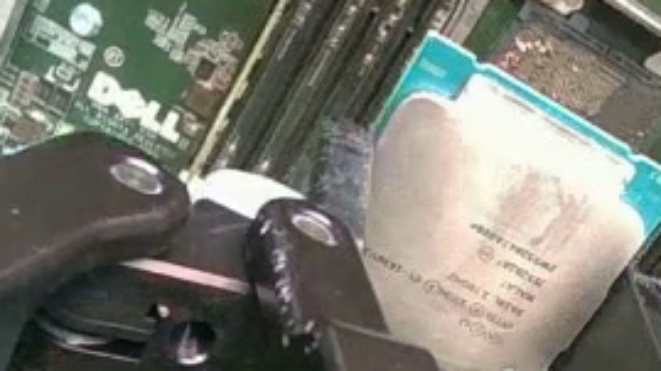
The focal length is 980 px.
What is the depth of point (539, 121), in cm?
13.8
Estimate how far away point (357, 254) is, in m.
0.112
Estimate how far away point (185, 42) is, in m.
0.259
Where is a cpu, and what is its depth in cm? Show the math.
Pixel: (514, 261)
Opposite edges: (371, 168), (595, 306)
Size in the image = √((595 - 371)² + (306 - 168)²) = 263 px
Real size ≈ 4.0 cm
Distance from the camera = focal length × real size / size in the image = 980 × 4.0 / 263 = 14.9 cm
